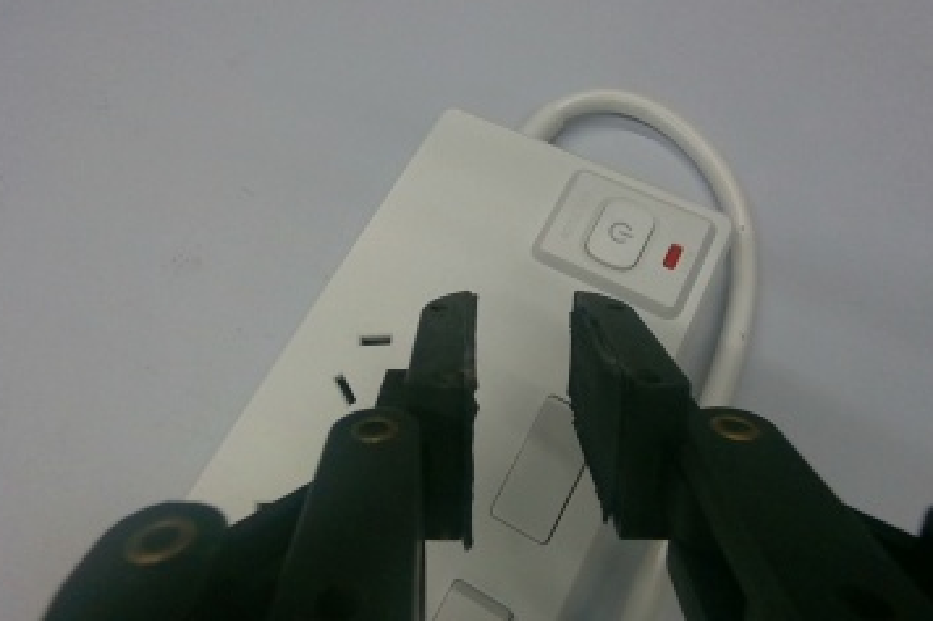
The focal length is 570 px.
As the crow flies, the power strip at (509,221) to the power button at (619,234) is 28 mm.
Width-wise, the power button comes in at 12 mm.
